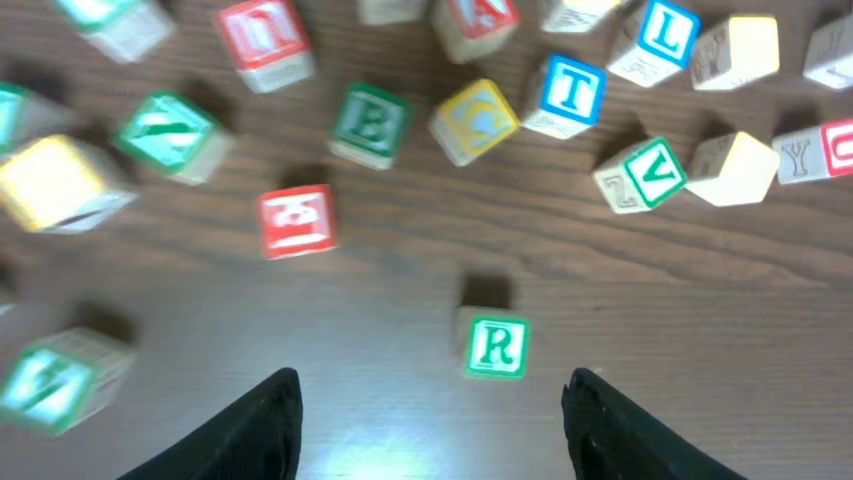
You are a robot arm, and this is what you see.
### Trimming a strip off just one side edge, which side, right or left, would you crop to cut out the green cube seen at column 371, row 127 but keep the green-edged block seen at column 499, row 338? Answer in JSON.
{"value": "left"}

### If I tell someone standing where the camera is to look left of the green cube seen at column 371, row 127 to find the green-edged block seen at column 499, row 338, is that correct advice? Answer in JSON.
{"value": "no"}

